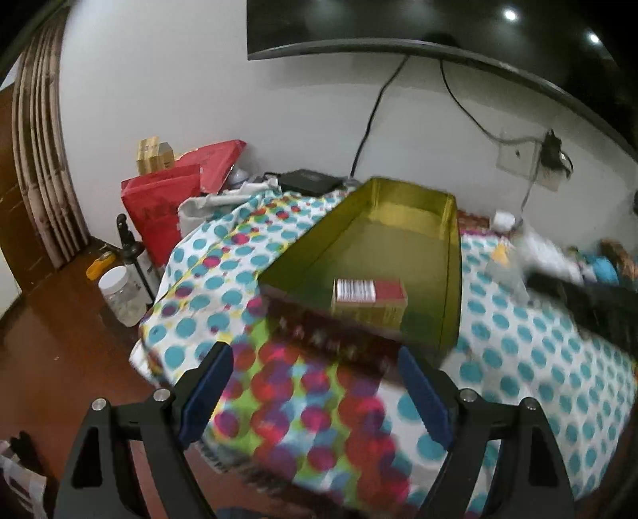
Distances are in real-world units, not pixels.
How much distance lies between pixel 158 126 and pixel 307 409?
954 millimetres

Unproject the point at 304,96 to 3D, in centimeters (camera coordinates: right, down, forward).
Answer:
(-2.3, -40.1, 44.0)

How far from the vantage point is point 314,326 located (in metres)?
0.176

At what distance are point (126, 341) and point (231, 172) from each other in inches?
18.09

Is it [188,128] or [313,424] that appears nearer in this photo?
[313,424]

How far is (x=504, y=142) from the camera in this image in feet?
1.063

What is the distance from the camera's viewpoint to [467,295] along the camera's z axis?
0.818 ft

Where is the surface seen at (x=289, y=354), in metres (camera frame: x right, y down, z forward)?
(-0.021, 0.066, 0.198)

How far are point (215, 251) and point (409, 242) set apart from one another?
27.6 centimetres

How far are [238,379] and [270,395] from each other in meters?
0.030

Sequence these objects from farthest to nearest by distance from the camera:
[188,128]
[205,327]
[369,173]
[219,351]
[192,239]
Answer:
[188,128], [369,173], [192,239], [205,327], [219,351]

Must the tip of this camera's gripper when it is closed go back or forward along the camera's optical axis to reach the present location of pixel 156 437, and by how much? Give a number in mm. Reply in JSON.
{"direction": "back", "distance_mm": 84}

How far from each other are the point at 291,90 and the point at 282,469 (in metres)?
0.634

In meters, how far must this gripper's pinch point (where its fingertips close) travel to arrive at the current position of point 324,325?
0.039

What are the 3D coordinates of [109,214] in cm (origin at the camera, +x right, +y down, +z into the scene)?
(-136.0, -40.3, 115.8)

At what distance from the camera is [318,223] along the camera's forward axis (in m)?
0.264

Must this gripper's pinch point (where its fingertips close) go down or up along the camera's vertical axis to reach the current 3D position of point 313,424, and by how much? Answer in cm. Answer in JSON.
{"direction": "down", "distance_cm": 7.0}

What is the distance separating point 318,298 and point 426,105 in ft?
1.419

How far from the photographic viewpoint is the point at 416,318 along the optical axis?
225 mm

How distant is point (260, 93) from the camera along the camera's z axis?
46.5 cm

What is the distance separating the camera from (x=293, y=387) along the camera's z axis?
6.83 inches

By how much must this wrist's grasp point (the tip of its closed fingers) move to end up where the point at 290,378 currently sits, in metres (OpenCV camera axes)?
(-0.019, 0.046, 0.049)

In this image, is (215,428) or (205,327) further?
(205,327)

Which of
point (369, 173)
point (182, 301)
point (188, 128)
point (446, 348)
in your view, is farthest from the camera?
point (188, 128)

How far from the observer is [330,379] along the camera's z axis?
17.9 centimetres

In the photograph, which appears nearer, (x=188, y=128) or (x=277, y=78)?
(x=277, y=78)

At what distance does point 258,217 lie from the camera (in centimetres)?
38.4
